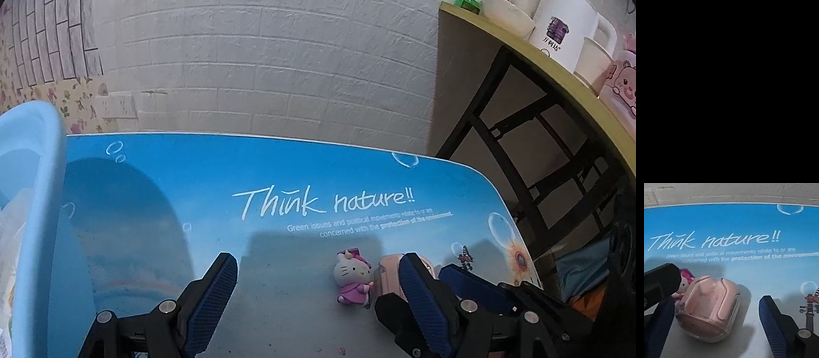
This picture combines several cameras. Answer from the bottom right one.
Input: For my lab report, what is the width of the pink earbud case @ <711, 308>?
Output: 4.0 cm
